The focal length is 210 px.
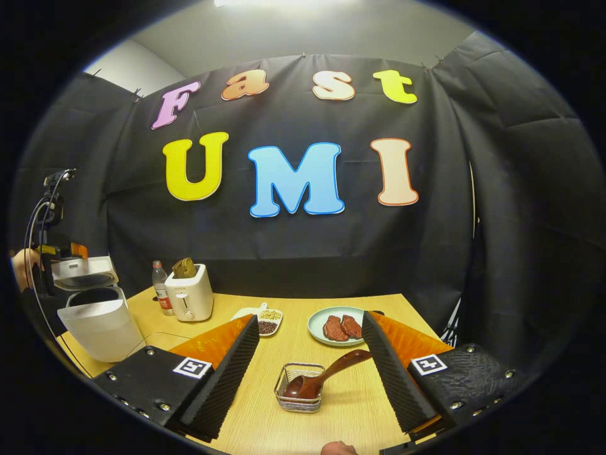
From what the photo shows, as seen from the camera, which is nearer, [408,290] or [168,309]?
[168,309]

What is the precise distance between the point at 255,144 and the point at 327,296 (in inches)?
27.94

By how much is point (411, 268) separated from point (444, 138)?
0.64m

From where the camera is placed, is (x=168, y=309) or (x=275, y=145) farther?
(x=275, y=145)

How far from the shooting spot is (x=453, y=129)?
610 millimetres

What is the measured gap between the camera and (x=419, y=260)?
0.67 metres

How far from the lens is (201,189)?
0.72 meters

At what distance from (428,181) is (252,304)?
2.777ft

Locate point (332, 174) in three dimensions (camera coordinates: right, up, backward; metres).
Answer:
(0.104, 0.216, -0.695)

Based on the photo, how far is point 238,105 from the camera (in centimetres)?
70.4

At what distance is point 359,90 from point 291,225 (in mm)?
738

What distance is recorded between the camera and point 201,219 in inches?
28.93

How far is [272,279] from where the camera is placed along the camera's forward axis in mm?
727

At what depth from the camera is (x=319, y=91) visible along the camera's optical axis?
688 mm

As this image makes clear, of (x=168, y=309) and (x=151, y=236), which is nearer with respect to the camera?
(x=168, y=309)

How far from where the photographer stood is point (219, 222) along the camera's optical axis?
2.399 feet

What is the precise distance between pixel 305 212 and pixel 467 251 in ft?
2.28

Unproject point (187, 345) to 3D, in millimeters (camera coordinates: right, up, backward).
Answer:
(-65, -74, -81)

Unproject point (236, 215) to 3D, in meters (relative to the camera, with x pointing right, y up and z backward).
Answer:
(-0.247, 0.052, -0.726)

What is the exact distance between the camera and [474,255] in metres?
0.58

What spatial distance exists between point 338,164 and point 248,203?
14.28 inches
